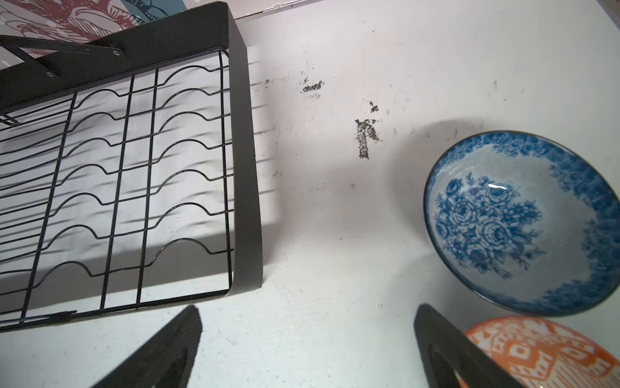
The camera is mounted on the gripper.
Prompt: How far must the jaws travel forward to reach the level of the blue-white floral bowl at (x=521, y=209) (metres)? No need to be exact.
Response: 0.09 metres

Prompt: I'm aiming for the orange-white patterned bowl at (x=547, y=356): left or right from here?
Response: right

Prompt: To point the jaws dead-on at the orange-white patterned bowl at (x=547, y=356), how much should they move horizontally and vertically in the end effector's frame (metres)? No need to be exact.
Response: right: 0.16 metres / down: 0.07 metres

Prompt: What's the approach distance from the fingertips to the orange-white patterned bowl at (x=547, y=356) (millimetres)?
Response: 20 millimetres

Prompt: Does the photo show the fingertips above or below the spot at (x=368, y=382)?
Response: above

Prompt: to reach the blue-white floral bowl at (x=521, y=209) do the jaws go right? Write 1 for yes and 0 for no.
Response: 1

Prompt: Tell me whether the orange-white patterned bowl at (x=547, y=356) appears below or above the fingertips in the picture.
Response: below

